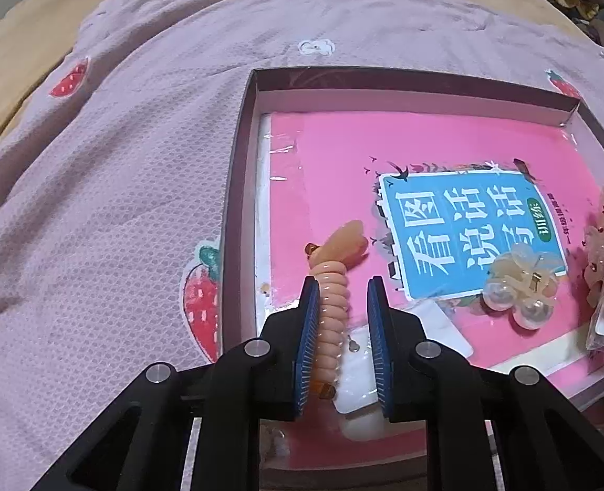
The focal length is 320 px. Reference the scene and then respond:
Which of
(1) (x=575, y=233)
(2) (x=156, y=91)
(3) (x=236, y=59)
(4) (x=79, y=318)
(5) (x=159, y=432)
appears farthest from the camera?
(3) (x=236, y=59)

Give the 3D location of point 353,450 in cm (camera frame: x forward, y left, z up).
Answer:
(12.4, -2.0, -9.3)

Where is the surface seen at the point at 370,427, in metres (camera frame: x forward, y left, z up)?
(0.130, -0.028, -0.085)

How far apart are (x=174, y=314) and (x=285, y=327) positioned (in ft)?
0.282

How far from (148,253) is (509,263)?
19.3 cm

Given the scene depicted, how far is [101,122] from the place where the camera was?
200mm

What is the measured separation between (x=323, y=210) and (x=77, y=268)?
155mm

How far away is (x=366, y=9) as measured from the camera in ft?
0.997

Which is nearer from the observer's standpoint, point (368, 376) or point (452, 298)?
point (368, 376)

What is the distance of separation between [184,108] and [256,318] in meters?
0.159

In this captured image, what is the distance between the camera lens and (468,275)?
0.161 metres

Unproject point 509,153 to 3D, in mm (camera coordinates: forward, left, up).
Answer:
(207, -160, 69)

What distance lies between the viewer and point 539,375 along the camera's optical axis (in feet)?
0.197

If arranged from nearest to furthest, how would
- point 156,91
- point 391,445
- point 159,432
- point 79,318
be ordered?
point 159,432 < point 391,445 < point 79,318 < point 156,91

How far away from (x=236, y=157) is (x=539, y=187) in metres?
0.212

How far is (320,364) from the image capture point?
0.383 feet

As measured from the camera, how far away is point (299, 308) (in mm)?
104

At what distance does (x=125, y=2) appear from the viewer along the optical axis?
0.312 m

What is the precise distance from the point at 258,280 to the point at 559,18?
0.875 meters

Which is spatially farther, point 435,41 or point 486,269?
point 435,41

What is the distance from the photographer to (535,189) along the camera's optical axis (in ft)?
0.619

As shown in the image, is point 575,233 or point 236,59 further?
point 236,59

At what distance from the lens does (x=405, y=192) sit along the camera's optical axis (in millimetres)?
188
